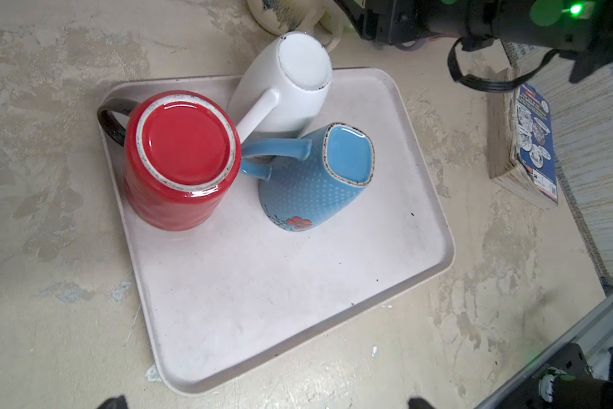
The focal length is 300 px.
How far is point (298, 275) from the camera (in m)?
0.310
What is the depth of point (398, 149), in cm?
39.9
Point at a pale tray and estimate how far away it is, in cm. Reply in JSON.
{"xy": [273, 297], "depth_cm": 29.7}
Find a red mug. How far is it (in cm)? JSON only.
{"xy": [183, 155], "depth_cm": 20.2}
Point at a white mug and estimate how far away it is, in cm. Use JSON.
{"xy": [292, 84], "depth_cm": 23.7}
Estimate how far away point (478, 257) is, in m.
0.425
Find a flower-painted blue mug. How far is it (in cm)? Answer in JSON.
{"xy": [320, 179], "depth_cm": 24.3}
